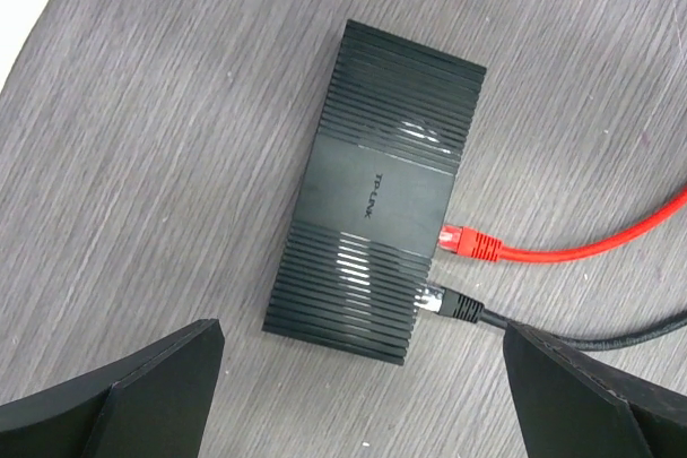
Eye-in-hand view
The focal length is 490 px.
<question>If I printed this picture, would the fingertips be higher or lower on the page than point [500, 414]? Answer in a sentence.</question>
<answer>In the picture, the fingertips appear higher than point [500, 414].</answer>
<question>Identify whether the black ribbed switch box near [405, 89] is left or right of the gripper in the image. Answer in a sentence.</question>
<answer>To center on the black ribbed switch box near [405, 89], the arm must translate right.</answer>
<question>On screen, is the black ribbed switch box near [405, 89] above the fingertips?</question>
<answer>Yes.</answer>
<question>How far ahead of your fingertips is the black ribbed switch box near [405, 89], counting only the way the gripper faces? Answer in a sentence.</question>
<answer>The axial distance from the jaws to the black ribbed switch box near [405, 89] is 11.5 centimetres.</answer>
